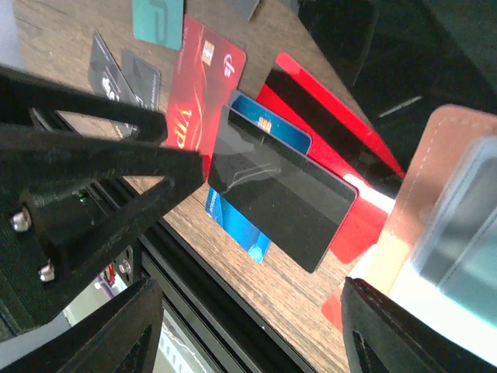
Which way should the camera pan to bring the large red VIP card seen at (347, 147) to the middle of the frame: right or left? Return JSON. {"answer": "right"}
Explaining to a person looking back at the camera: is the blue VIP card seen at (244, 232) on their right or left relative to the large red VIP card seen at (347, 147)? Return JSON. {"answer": "right"}
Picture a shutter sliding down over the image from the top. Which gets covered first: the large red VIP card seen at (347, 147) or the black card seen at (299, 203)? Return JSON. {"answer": "the large red VIP card"}
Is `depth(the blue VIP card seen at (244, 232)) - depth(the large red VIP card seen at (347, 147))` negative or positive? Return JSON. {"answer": "positive"}
